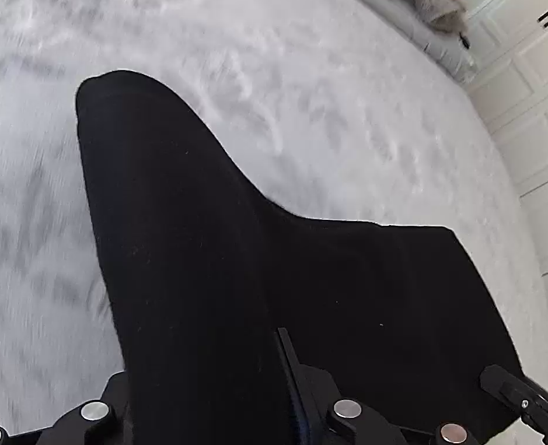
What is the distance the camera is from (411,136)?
0.548m

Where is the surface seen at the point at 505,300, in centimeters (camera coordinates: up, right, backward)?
(-12.7, 42.4, -54.7)

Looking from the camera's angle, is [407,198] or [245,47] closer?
[245,47]

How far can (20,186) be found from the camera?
6.59 inches

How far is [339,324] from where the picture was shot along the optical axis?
0.704 feet

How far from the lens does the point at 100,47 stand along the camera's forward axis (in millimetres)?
250

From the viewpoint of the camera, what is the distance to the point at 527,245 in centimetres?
86.3

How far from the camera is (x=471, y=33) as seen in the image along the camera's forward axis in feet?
6.155

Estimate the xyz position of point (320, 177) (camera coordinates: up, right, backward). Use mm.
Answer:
(42, 44, -338)

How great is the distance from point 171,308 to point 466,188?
2.226 feet

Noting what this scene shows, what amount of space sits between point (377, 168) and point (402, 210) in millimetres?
57

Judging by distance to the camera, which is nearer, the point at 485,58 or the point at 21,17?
the point at 21,17

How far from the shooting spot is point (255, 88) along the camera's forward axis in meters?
0.344

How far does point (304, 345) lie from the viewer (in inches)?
7.63

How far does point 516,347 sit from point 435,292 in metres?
0.432

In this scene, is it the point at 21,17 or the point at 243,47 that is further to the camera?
the point at 243,47

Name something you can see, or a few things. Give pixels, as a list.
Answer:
- black pants (192, 209)

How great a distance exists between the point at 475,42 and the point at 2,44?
2471mm
